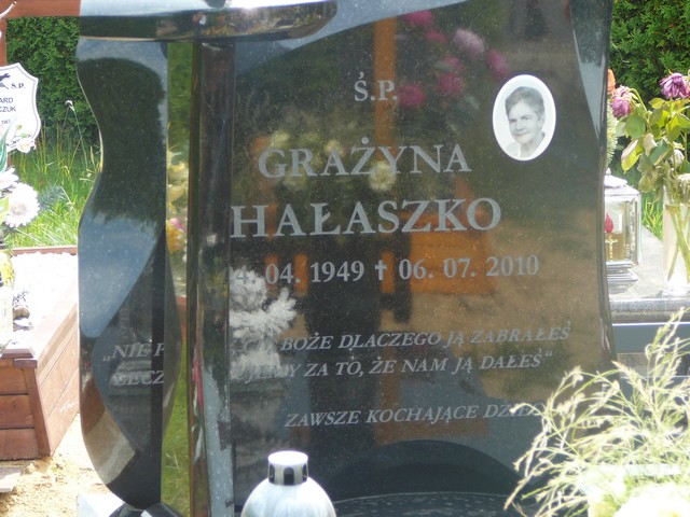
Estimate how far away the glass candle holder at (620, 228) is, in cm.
445.0
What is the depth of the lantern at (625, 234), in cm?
445.0
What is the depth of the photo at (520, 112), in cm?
350.0
